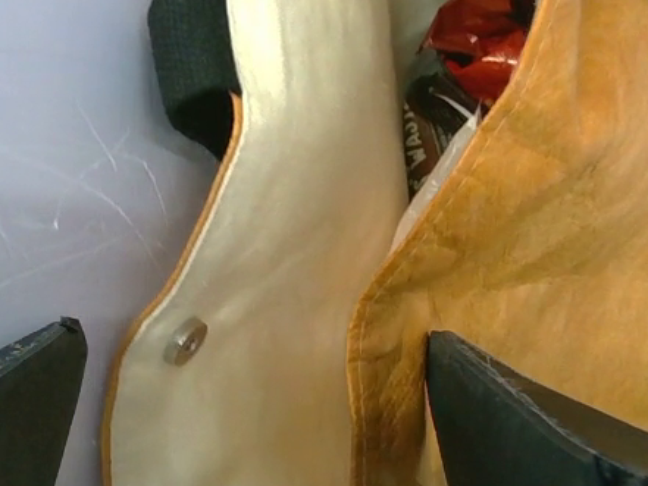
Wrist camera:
depth at the spot at pixel (517, 141):
5.7 inches.
the canvas tote at (594, 247) / the spot at pixel (77, 450) distance:
5.8 inches.
the canvas tote at (594, 247) observed depth:
7.2 inches.
dist the spot at pixel (419, 408) to the spot at pixel (66, 40):
4.8 inches.
camera depth of the spot at pixel (77, 450):
5.9 inches.
